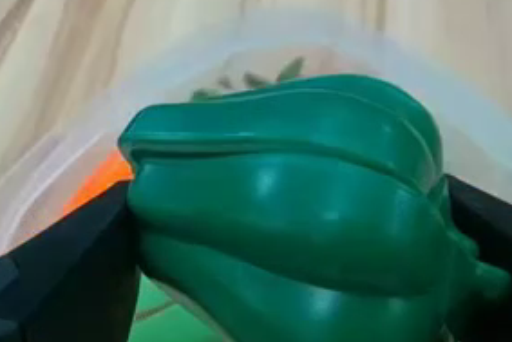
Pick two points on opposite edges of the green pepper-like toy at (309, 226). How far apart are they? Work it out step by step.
True span ≈ 4.7 cm
Edges: (215, 329), (421, 105)
Span in pixels = sqrt((421 - 215)^2 + (329 - 105)^2) = 304 px
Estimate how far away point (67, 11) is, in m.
0.33
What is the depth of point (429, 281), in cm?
7.7
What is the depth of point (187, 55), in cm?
28.9
